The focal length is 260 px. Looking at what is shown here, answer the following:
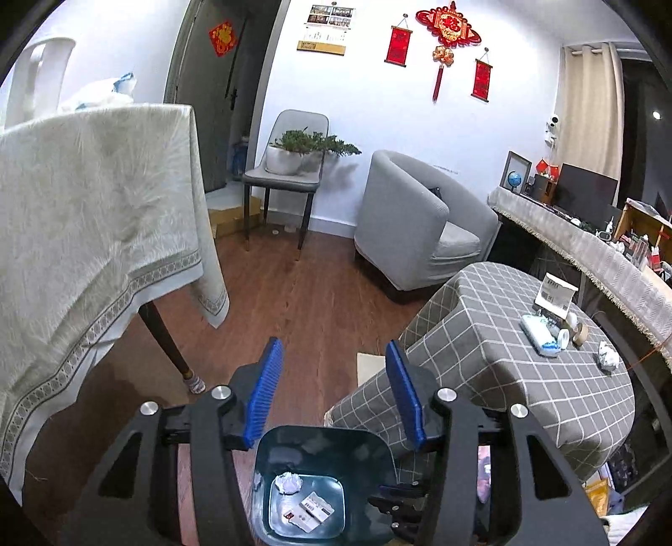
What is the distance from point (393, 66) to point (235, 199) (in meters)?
1.67

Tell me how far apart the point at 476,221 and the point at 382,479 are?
4.670ft

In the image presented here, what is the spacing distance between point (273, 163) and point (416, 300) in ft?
3.47

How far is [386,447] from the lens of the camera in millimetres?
362

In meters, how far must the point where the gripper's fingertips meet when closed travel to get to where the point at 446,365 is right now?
0.26

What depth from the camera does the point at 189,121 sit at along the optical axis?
291 mm

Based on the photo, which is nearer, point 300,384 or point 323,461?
point 323,461

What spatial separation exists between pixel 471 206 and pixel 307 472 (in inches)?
60.50

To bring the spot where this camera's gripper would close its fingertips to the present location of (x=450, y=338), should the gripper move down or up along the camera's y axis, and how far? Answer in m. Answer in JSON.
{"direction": "down", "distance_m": 0.049}

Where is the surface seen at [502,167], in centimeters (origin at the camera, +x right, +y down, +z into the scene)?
(125.6, -82.8, 150.0)

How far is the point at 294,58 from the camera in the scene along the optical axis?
4.015ft

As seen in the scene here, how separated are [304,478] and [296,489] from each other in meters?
0.05

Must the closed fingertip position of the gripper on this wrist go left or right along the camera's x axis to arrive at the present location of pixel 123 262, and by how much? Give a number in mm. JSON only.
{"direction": "left", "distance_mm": 274}

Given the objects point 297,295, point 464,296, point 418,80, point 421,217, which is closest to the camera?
point 464,296

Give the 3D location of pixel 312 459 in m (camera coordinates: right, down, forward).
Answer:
(-0.048, 0.406, 0.475)

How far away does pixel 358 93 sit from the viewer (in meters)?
1.35

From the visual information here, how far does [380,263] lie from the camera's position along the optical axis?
1.27 metres

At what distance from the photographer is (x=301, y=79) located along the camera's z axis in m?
1.31

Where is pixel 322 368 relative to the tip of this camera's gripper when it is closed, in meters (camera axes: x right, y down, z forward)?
(-0.038, 0.272, 0.706)

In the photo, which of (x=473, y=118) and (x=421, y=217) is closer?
(x=421, y=217)

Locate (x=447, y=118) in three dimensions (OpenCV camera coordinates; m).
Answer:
(0.763, -1.077, 1.380)

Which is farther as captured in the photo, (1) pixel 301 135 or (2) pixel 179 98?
(2) pixel 179 98

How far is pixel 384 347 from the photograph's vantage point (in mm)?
977

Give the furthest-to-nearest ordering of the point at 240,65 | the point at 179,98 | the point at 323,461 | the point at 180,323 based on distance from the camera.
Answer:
the point at 240,65 → the point at 179,98 → the point at 180,323 → the point at 323,461

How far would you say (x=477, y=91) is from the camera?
1235 millimetres

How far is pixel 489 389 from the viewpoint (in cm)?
25.5

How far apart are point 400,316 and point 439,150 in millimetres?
1181
